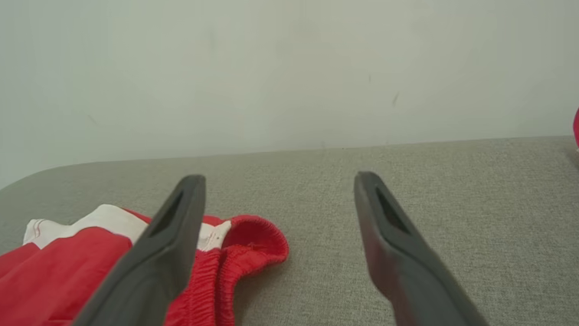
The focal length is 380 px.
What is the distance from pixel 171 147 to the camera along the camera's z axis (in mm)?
691

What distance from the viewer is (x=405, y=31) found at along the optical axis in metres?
0.482

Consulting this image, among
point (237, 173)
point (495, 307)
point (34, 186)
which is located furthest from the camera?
point (34, 186)

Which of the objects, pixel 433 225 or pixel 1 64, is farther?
pixel 1 64

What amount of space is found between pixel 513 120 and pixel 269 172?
34.4 centimetres

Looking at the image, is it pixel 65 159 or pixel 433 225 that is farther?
pixel 65 159

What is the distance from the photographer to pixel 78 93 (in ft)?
2.293

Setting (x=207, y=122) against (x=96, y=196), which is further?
(x=207, y=122)

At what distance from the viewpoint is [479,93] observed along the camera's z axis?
49.4 cm

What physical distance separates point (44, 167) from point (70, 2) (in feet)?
1.302

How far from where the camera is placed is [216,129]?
64.3cm

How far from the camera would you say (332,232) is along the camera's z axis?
0.937 feet

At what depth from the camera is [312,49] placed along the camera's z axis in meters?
0.529

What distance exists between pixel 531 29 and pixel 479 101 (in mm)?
105

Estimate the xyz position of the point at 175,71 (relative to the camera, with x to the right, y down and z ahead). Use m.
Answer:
(-0.188, -0.150, 0.612)

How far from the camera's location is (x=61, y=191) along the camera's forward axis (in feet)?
1.543

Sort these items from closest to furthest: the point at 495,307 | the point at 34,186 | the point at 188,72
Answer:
the point at 495,307 < the point at 34,186 < the point at 188,72

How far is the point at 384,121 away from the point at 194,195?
487 millimetres

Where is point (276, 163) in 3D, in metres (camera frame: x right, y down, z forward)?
(-0.014, 0.001, 0.420)

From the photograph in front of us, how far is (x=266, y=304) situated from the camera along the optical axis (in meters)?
0.239

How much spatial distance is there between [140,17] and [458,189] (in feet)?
1.741

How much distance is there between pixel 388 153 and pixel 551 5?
268mm

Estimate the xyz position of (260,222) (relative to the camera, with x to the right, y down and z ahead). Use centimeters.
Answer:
(-1.9, 4.0, 25.3)
